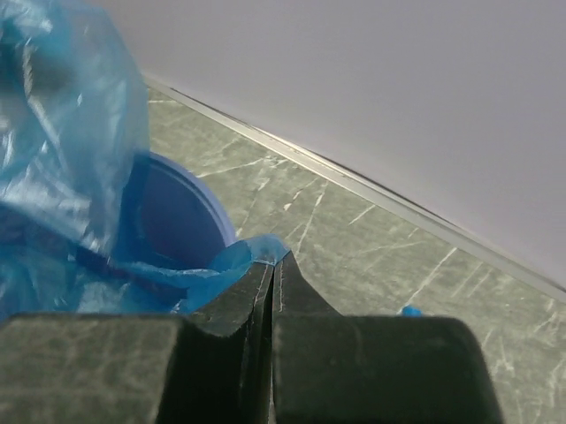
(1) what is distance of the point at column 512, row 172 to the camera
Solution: The depth is 0.473 m.
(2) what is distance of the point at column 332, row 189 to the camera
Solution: The depth is 0.617 m.
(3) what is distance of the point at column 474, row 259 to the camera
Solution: The depth is 0.566 m.
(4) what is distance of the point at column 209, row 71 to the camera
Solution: The depth is 0.650 m.
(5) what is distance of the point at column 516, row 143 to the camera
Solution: The depth is 0.440 m.
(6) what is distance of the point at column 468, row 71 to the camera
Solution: The depth is 0.411 m.
